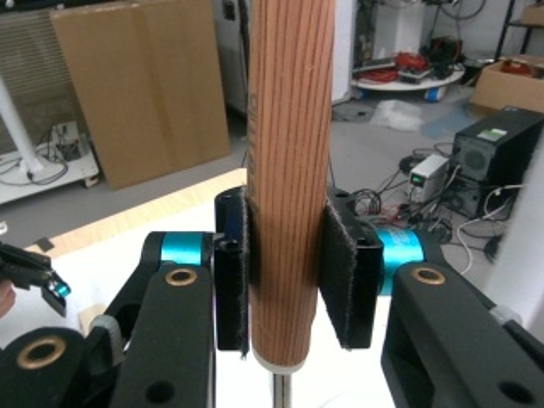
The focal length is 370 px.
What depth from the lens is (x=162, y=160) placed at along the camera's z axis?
204.2 centimetres

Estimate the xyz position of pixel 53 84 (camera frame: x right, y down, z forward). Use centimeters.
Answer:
(-136.4, -75.0, 219.5)

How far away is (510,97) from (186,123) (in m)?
1.858

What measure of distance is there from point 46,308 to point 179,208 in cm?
29.1

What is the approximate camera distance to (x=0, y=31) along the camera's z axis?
1.936m

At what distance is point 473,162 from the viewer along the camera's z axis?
1509mm

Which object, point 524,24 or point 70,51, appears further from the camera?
point 524,24

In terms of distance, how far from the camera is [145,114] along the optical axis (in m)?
1.872

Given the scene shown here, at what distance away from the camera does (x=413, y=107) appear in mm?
2516

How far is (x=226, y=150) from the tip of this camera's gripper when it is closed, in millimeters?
2154

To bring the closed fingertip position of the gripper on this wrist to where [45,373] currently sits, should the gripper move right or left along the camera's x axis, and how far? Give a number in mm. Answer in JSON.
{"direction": "left", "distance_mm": 31}

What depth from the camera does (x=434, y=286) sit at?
0.066 meters

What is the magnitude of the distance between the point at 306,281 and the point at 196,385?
2.06 inches

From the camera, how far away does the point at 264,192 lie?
0.085 m

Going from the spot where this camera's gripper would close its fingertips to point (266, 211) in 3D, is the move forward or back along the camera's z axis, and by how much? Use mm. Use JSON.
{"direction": "back", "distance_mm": 26}

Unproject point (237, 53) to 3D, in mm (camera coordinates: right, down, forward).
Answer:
(-213, -910, 2217)

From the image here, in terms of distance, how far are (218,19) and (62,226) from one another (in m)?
1.498

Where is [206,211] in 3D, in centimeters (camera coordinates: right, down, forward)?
(-12.5, 1.4, 69.8)

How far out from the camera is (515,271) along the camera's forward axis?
147mm

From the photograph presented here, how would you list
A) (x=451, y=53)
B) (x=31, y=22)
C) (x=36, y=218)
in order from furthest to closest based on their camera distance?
(x=451, y=53)
(x=31, y=22)
(x=36, y=218)

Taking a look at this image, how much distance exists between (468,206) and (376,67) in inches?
58.89

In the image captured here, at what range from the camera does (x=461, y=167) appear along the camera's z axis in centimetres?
156.1

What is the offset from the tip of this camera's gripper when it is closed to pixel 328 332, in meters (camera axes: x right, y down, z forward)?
(0.071, 0.155, 0.358)

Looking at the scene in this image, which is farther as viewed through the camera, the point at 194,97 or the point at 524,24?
the point at 524,24

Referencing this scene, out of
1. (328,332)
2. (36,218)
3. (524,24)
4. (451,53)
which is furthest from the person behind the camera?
(451,53)

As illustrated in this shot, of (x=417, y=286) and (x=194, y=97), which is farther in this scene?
(x=194, y=97)

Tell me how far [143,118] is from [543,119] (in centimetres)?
177.9
